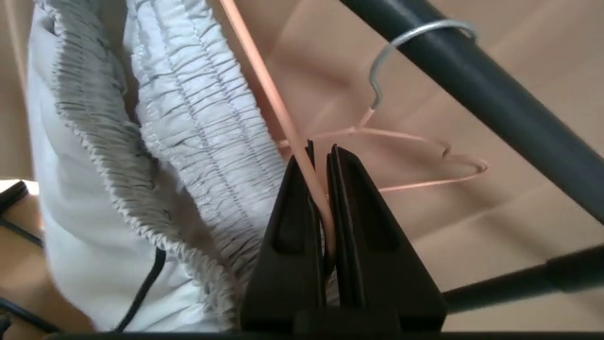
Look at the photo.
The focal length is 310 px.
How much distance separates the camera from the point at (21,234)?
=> Estimated at 35.6 in.
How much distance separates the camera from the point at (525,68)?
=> Estimated at 13.1 in.
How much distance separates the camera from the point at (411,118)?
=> Estimated at 16.5 in.
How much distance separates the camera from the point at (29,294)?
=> Estimated at 33.5 in.
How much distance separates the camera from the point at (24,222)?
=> Estimated at 36.2 in.
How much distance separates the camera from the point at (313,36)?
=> Estimated at 13.9 in.
